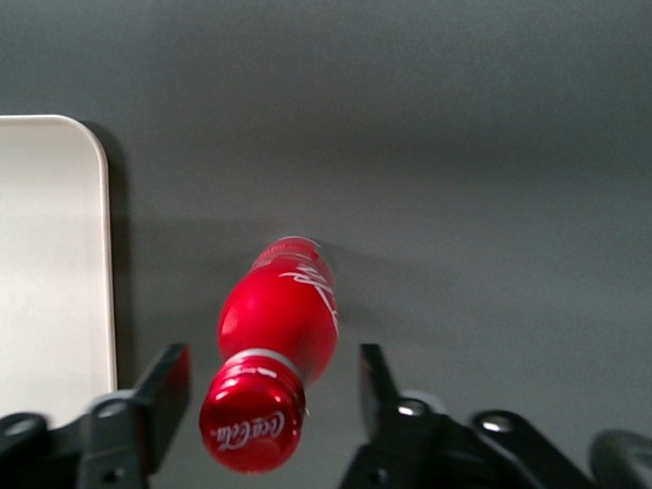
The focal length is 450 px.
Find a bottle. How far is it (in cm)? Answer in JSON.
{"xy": [279, 316], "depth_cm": 15.2}
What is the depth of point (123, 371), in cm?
31.1
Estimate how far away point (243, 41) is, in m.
0.29
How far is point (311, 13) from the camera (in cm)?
28.8
